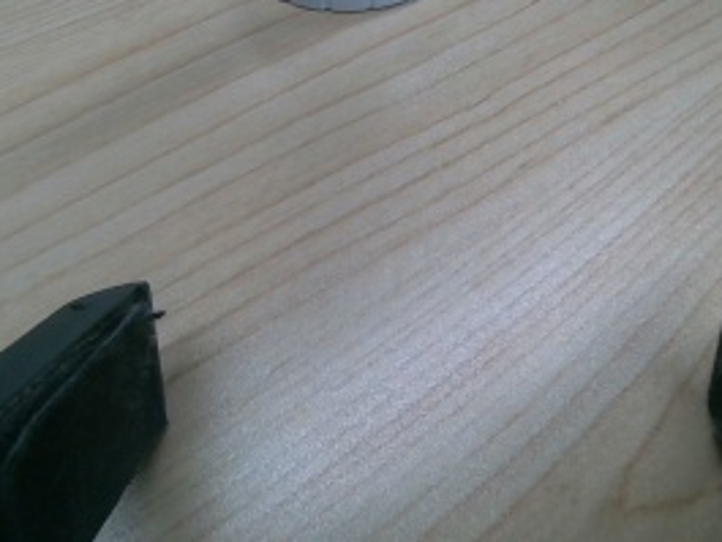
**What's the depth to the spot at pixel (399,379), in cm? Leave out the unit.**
9.8

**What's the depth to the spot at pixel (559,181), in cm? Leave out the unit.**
11.5

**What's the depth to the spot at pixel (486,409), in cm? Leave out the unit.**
9.5

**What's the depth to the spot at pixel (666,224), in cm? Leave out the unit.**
11.0

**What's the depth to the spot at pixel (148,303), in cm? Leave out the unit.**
8.2

